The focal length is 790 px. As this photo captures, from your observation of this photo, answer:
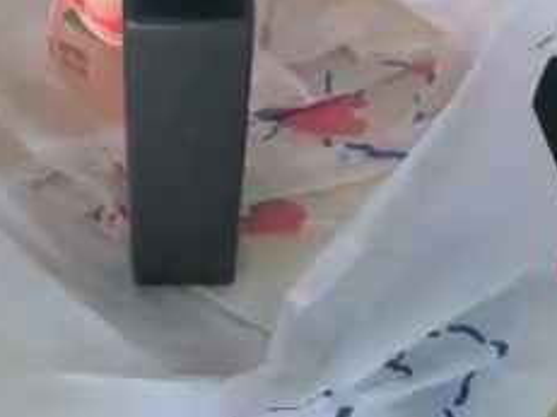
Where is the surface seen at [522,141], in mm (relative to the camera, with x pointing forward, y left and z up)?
(248, -72, 21)

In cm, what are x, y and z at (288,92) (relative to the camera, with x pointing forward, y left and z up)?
(33.7, -0.3, 5.0)

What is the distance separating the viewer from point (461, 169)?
0.806 feet

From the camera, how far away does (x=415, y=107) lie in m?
0.329

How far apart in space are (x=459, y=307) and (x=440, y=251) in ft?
0.055

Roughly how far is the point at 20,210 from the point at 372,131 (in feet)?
0.464

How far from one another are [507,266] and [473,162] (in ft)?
0.108

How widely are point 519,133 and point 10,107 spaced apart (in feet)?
0.628

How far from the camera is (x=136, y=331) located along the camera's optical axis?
0.236m

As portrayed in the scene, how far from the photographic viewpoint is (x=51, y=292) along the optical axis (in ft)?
0.774

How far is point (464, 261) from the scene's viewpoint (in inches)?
9.22

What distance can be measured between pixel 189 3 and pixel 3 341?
0.343 feet

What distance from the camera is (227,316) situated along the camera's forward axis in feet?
0.810

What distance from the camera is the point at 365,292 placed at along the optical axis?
0.761ft

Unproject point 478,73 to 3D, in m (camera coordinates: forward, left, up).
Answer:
(0.256, -0.062, 0.043)

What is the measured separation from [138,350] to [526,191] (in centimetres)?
12.2

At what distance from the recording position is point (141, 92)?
0.666 ft

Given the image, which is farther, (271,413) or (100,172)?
(100,172)

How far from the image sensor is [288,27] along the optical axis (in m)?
0.363
